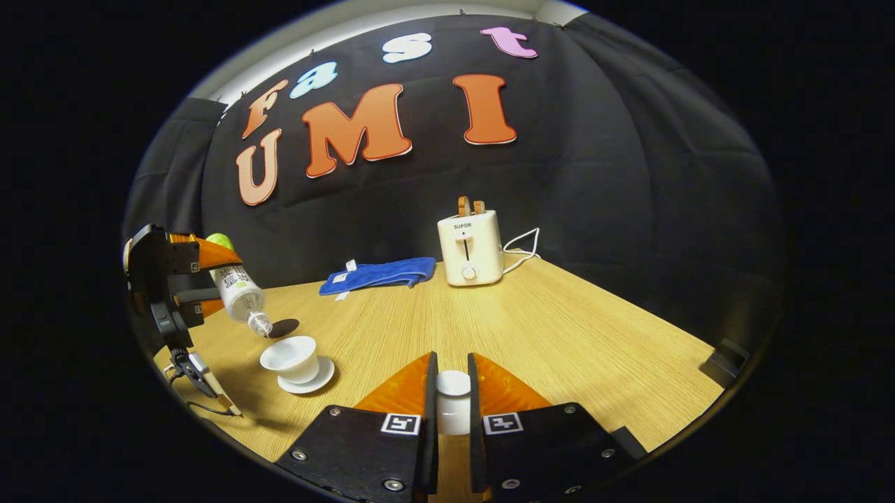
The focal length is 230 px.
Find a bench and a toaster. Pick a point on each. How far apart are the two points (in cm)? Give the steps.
Bench: at (559, 335), depth: about 26.6 cm
Toaster: at (470, 241), depth: about 48.7 cm
Offset across the image: about 19.5 cm
Depth offset = 48.7 - 26.6 = 22.1 cm
Straight-line distance = sqrt(offset across the image^2 + depth offset^2) = sqrt(19.5^2 + 22.1^2) = 29.5 cm
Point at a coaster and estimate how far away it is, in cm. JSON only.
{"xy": [284, 326], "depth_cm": 40.7}
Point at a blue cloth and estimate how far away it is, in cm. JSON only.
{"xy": [381, 274], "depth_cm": 67.2}
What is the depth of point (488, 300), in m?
0.434
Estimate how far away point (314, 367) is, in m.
0.200
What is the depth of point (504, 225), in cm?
76.0
